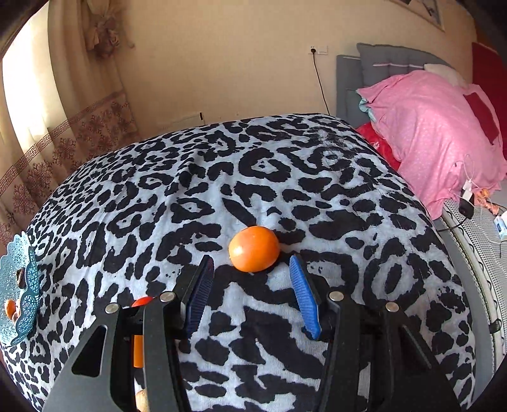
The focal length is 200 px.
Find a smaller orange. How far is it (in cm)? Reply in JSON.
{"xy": [254, 249], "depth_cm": 14.7}
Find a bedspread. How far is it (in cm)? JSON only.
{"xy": [141, 212], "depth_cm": 22.2}
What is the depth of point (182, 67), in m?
1.093
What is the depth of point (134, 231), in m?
0.202
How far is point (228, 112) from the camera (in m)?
1.376
